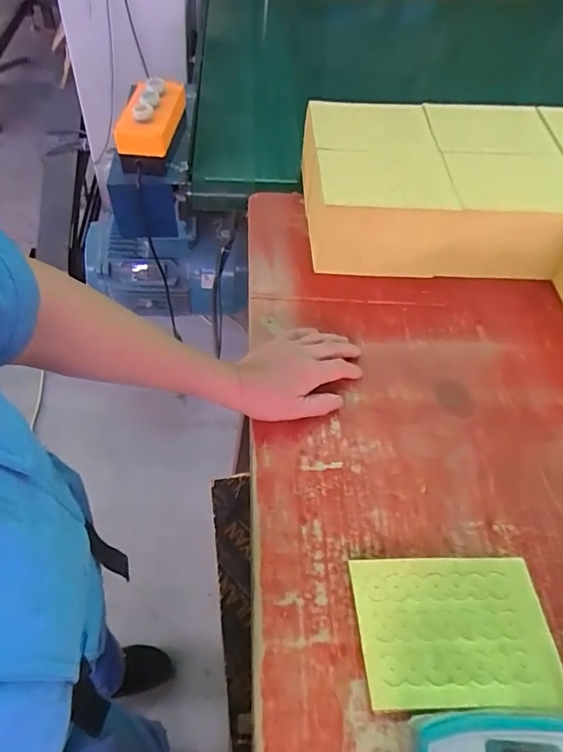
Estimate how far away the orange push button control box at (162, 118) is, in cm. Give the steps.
Edges: (166, 80), (134, 156)
Physical span ≈ 12.3 cm
Span in pixels = √((166 − 134)² + (156 − 80)²) = 82 px
Focal length ≈ 490 px
Depth = focal length × physical span ÷ span in pixels = 490 × 12.3 ÷ 82 = 73.5 cm
